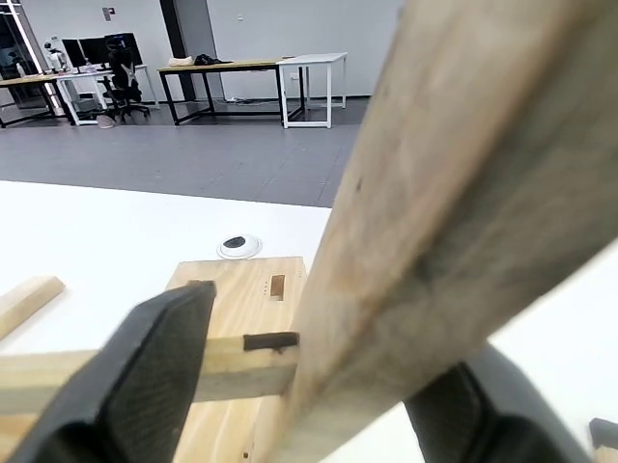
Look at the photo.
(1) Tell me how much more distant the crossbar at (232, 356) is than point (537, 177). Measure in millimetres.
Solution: approximately 49 mm
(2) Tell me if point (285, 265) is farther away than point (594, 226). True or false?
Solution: true
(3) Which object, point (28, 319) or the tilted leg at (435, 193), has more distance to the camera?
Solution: point (28, 319)
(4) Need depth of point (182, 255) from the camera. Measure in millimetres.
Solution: approximately 355 mm
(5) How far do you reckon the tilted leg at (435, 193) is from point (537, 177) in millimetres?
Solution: approximately 12 mm
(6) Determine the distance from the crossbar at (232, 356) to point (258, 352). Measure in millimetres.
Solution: approximately 8 mm
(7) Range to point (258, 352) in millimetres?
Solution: approximately 86 mm
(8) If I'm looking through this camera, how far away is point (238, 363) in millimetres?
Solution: approximately 84 mm
